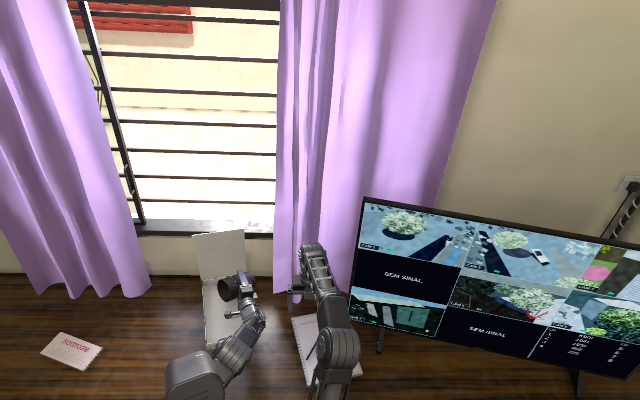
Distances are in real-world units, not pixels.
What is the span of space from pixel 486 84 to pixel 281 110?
681 mm

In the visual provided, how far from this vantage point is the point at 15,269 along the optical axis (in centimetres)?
184.3

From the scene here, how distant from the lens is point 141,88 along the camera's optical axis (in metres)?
1.44

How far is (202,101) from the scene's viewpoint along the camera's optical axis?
4.79 m

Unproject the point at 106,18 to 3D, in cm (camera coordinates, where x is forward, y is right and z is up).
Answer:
(413.4, -212.2, 180.4)

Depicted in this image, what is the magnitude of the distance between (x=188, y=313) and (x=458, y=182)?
1.23 metres

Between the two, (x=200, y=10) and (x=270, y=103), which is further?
(x=270, y=103)

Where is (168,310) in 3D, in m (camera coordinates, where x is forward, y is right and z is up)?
(1.754, -0.639, -0.466)

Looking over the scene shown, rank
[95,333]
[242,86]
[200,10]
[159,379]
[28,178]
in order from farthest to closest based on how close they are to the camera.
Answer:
[242,86], [200,10], [95,333], [159,379], [28,178]

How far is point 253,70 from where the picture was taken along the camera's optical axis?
4579mm

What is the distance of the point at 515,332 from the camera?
4.958 ft

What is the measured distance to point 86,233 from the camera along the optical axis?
1.58 meters

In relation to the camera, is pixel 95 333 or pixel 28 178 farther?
pixel 95 333

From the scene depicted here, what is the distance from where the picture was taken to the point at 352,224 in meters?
1.62

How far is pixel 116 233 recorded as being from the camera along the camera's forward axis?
1.56 meters

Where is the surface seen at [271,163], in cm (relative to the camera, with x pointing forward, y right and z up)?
(406.6, -47.4, 35.7)

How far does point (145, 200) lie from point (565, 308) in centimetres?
163.3

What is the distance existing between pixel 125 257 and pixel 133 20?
3413 millimetres

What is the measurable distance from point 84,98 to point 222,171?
2.68 meters

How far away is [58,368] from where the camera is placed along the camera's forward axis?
1.53m

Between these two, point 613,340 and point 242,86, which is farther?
point 242,86

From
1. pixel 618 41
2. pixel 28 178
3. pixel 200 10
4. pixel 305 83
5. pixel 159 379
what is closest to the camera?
pixel 305 83

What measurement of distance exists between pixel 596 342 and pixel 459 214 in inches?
28.78
